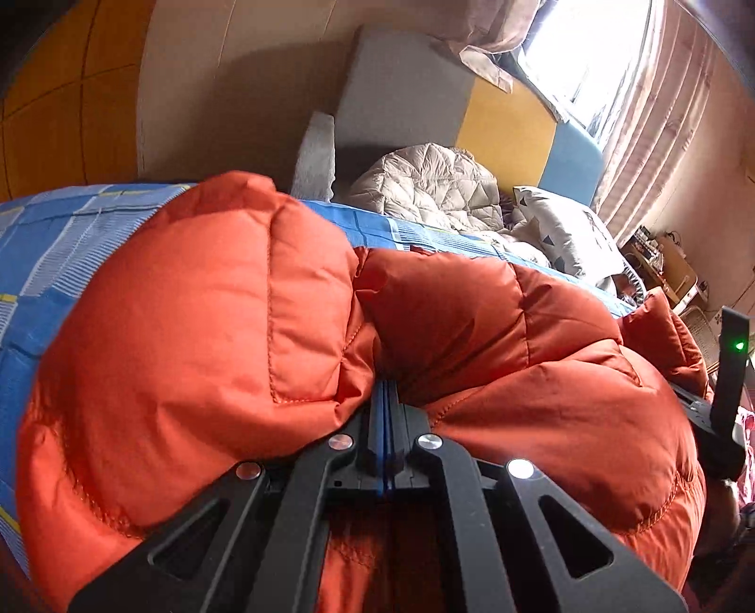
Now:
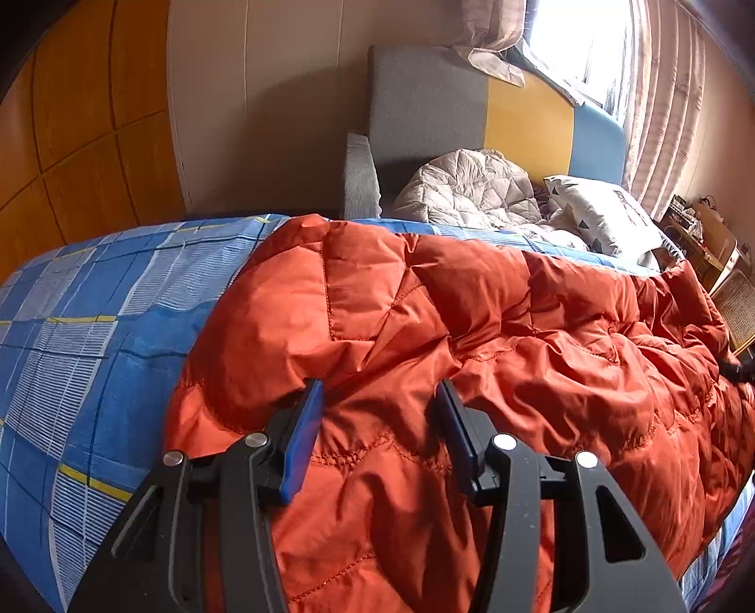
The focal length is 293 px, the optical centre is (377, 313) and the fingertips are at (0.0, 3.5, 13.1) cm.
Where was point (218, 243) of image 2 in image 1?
[133, 213]
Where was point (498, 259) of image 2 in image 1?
[481, 271]
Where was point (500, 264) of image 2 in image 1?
[483, 278]
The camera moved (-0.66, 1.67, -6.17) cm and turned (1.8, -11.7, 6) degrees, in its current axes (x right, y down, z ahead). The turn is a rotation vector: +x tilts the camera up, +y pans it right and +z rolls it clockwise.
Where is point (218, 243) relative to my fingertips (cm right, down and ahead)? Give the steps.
Same point in image 1: (133, 213)
Lens distortion: too large to triangulate
Estimated depth ≈ 28.9 cm
Right of the camera ≈ -18.0 cm
Down from the camera ≈ -8.0 cm
From the fingertips = (right, down, depth) - fingertips = (-18.0, -8.0, 28.9) - (0.0, 3.5, 13.1) = (-18.0, -11.5, 15.8) cm
Is that point where the fingertips would close? no
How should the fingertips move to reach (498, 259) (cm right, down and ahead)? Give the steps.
Same point in image 1: (481, 271)
Lens distortion: too large to triangulate
Estimated depth ≈ 16.8 cm
Right of the camera ≈ 7.5 cm
Down from the camera ≈ -3.4 cm
From the fingertips = (right, down, depth) - fingertips = (7.5, -3.4, 16.8) - (0.0, 3.5, 13.1) = (7.5, -6.9, 3.7) cm
Is that point where the fingertips would close? no
